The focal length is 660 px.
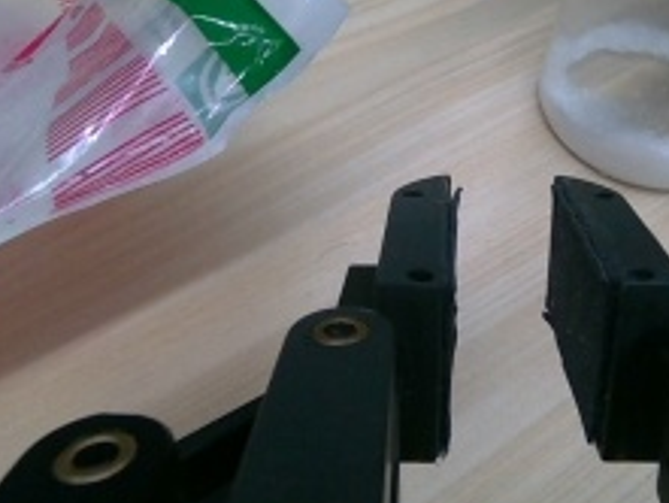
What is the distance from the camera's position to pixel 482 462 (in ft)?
0.522

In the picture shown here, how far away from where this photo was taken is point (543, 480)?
0.156 meters

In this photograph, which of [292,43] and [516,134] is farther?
[516,134]

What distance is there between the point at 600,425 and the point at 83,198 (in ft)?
0.284

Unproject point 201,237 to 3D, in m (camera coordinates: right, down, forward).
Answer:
(-0.037, -0.004, 0.196)

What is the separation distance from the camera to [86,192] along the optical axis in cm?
11.3

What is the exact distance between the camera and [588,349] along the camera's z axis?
8.4 centimetres

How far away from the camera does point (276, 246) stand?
194mm

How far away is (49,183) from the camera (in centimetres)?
11.4

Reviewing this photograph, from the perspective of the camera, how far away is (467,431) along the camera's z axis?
163mm

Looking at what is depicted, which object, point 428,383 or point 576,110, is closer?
point 428,383

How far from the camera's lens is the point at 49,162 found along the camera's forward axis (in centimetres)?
11.5

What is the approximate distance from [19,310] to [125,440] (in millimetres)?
132

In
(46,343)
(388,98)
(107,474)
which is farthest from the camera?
(388,98)

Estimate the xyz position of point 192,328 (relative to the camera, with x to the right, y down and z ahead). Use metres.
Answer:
(-0.036, 0.020, 0.181)

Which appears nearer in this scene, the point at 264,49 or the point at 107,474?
the point at 107,474

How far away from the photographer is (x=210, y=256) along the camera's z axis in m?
0.193

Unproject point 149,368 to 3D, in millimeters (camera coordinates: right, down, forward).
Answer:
(-45, 29, 176)

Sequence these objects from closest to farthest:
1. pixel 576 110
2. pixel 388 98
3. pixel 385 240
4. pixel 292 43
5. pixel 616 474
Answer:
pixel 385 240 < pixel 292 43 < pixel 616 474 < pixel 576 110 < pixel 388 98

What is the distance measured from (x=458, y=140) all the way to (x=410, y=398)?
14.6 centimetres

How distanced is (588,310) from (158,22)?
92 mm

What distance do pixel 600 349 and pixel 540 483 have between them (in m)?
0.090
